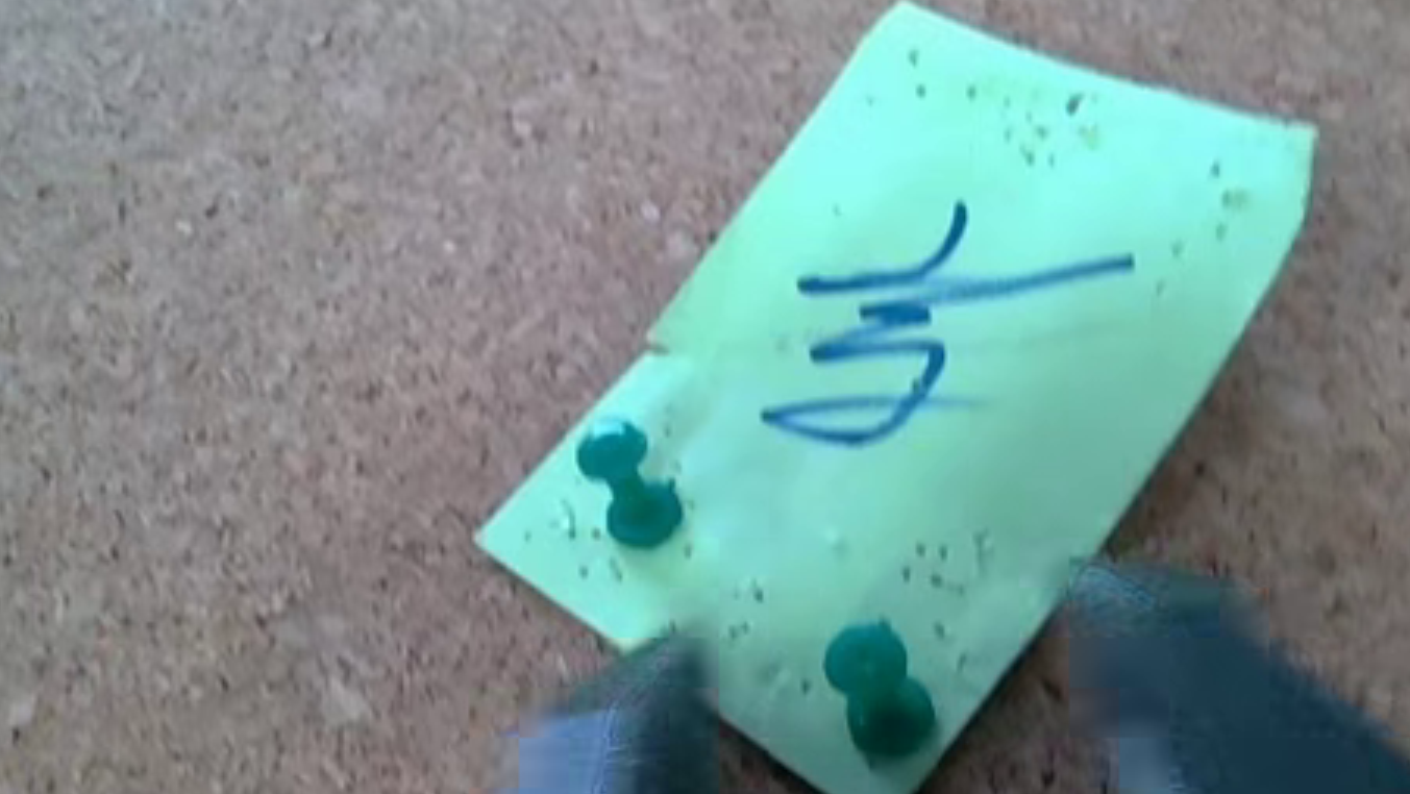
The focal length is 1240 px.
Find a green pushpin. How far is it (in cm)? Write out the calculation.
Position in the image: (648, 511)
Endpoints: (601, 423), (657, 542)
Span in the image = sqrt((657 - 601)^2 + (542 - 423)^2) = 132 px
True span: about 1.3 cm
Depth = focal length * true span / span in the image = 1240 * 1.3 / 132 = 12.2 cm
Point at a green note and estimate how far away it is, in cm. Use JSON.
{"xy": [911, 386], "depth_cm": 12.8}
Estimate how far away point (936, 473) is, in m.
0.124
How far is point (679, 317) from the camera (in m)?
0.137
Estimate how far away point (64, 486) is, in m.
0.139
